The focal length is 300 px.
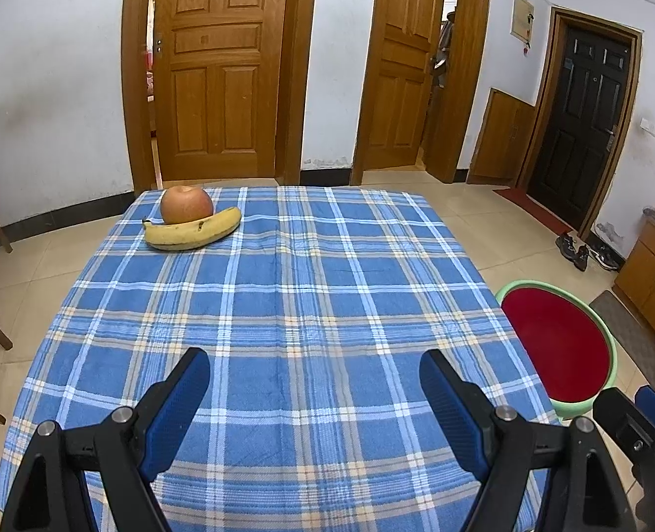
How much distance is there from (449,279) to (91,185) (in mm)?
1771

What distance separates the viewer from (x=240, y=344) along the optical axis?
0.269m

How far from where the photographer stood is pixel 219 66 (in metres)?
1.432

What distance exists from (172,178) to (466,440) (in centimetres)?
214.4

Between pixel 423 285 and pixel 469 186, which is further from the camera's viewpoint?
pixel 469 186

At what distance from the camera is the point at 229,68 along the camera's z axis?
145.5 cm

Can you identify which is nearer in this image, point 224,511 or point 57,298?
point 224,511

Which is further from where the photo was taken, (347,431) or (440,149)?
(440,149)

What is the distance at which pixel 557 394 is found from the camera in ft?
1.381

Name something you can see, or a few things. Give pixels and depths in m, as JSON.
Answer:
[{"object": "apple", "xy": [186, 205], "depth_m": 0.367}, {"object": "banana", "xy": [193, 235], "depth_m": 0.354}, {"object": "blue plaid tablecloth", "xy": [301, 289], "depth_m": 0.337}]

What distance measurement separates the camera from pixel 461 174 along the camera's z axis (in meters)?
2.362

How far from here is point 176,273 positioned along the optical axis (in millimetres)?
332

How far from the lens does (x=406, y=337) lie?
0.977 ft

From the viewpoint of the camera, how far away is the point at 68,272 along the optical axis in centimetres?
104.5

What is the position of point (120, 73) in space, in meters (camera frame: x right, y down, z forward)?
(-0.994, -0.947, 0.991)

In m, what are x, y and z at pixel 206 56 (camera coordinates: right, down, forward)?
(-0.701, -1.246, 1.370)

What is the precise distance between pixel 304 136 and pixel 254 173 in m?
0.449

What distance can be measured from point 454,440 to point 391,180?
2253 mm
